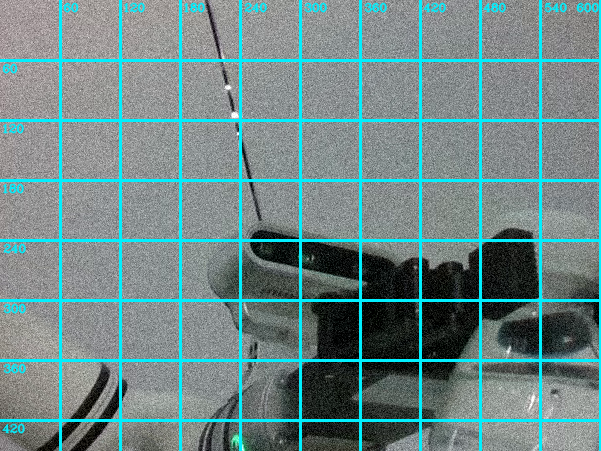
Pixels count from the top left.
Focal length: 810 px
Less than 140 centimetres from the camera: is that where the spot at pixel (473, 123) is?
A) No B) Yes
B) Yes
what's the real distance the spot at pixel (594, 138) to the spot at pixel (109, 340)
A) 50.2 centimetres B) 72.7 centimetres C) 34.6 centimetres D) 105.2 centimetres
A) 50.2 centimetres
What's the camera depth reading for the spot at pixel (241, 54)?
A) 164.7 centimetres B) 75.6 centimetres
B) 75.6 centimetres
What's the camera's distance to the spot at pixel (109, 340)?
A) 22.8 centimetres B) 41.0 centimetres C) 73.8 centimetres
C) 73.8 centimetres
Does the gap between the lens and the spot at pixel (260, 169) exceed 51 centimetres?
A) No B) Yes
B) Yes
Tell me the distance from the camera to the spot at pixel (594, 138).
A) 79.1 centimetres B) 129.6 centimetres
A) 79.1 centimetres
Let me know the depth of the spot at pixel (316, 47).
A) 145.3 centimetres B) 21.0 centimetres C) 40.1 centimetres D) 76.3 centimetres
D) 76.3 centimetres
